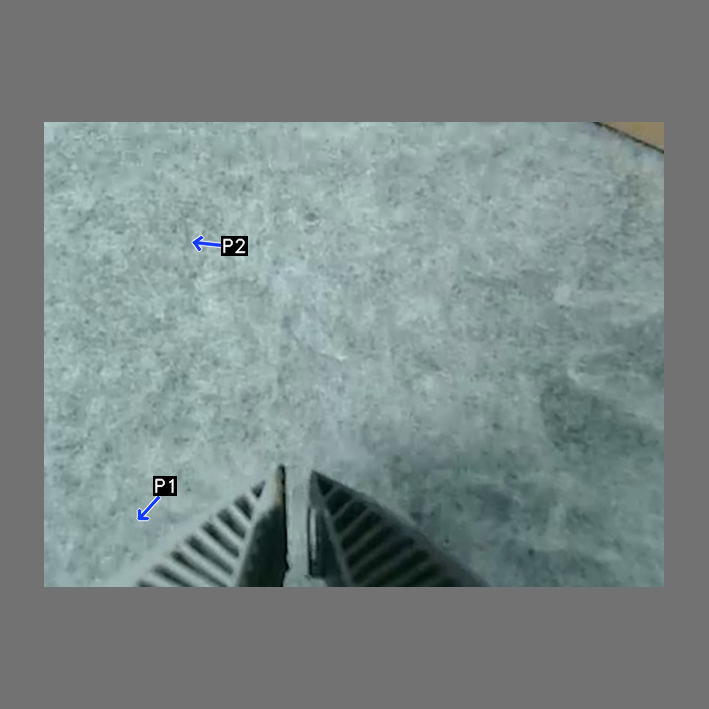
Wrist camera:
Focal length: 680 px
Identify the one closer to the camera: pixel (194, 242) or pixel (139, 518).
pixel (139, 518)

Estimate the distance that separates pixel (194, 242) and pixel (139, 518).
approximately 7.4 cm

